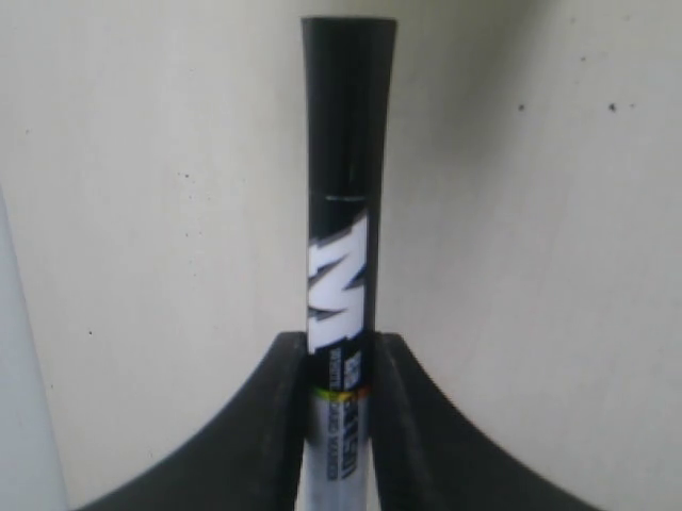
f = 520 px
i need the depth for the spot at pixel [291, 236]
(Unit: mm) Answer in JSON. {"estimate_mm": 168}
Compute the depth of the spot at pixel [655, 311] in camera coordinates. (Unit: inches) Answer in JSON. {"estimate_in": 4}
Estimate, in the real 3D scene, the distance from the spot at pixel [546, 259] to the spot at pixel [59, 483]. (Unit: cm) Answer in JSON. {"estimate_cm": 38}
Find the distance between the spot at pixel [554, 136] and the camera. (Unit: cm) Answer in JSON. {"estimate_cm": 11}
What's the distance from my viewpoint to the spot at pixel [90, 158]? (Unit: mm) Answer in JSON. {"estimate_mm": 229}
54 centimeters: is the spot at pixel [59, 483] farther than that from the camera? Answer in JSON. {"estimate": false}
